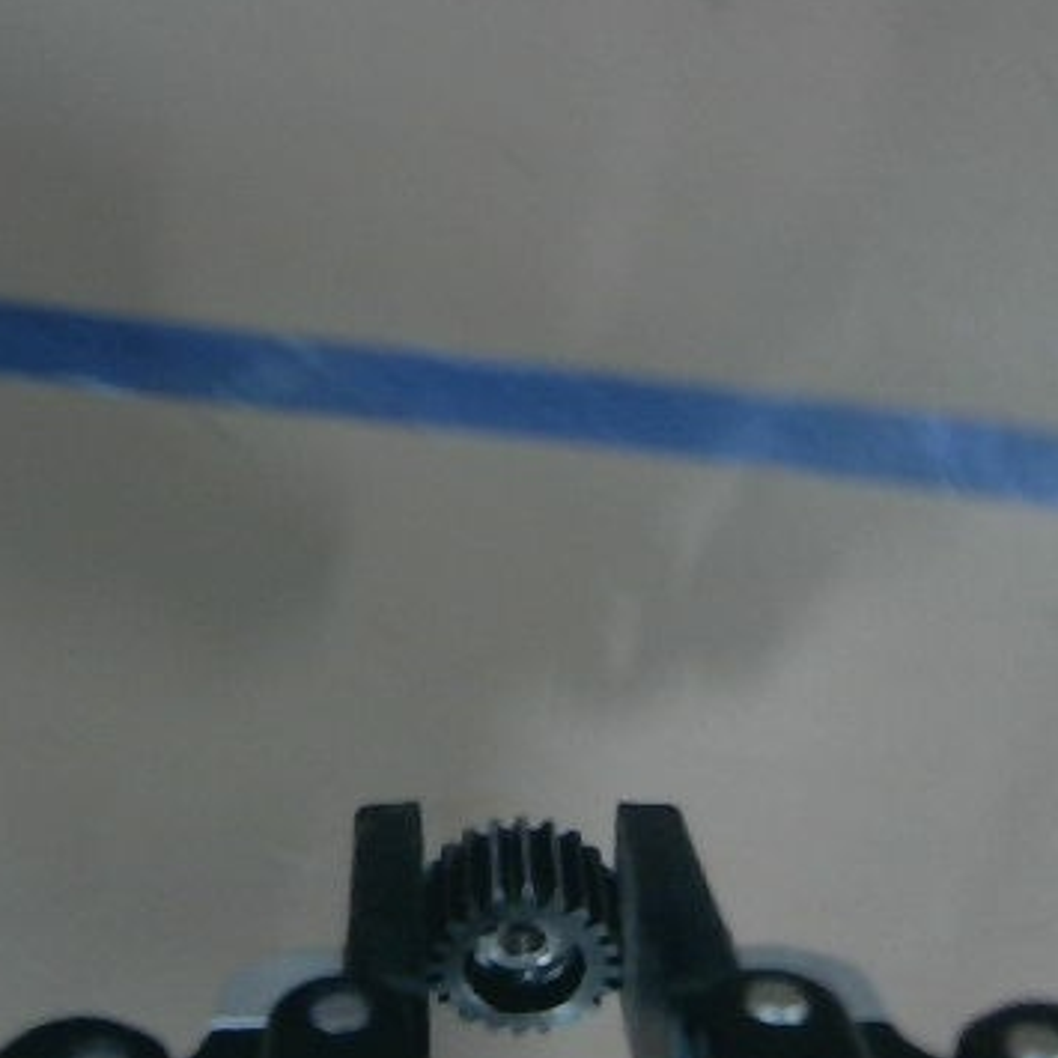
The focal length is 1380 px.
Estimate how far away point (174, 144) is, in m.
0.163
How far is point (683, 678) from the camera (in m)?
0.189
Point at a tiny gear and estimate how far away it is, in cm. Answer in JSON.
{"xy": [526, 955], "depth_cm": 14.7}
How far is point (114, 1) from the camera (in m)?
0.157
